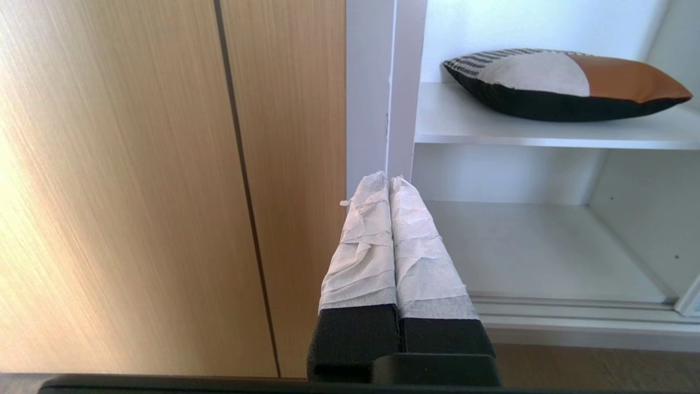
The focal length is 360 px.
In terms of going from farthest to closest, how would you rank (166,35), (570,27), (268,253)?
(570,27)
(268,253)
(166,35)

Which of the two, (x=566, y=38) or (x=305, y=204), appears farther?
(x=566, y=38)

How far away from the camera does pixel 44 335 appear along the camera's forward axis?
2.860 ft

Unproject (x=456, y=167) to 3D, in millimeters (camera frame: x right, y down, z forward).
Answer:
(370, -123, 1249)

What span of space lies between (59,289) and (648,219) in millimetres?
1552

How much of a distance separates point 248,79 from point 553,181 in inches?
44.99

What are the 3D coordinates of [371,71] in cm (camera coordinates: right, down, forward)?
(3.6, -24.2, 65.5)

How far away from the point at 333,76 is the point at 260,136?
16.6cm

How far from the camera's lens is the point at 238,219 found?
27.62 inches

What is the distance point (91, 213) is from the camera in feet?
2.335

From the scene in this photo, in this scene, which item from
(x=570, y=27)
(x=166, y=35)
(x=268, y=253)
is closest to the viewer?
(x=166, y=35)

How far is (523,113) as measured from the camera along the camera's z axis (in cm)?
80.8

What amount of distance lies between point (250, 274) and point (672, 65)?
122.2cm

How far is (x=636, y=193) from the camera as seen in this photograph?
42.00 inches

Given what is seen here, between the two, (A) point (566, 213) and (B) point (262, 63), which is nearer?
(B) point (262, 63)

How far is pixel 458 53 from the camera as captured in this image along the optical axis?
107.8 cm

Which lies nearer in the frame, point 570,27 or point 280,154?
point 280,154

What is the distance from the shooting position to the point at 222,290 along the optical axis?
0.789 m

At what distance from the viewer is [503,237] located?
1.150 meters

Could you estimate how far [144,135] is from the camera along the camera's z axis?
0.633 metres

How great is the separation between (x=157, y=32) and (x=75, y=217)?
42.7 centimetres

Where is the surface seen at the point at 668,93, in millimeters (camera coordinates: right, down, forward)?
(666, -229, 739)

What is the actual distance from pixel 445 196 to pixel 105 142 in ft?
3.370
